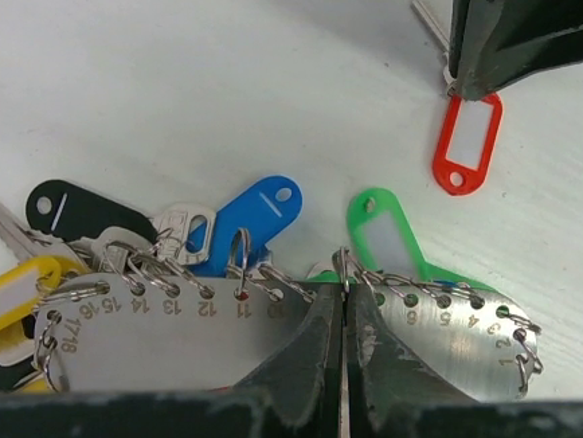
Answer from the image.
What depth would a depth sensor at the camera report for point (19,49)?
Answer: Roughly 8.4 inches
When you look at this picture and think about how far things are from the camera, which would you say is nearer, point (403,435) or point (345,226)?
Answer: Point (403,435)
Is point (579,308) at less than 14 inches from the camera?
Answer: Yes
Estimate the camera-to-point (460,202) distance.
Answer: Roughly 7.9 inches
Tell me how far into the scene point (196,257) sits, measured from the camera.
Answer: Roughly 7.6 inches
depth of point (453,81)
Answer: Roughly 8.3 inches
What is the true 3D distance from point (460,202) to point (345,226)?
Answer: Roughly 1.8 inches
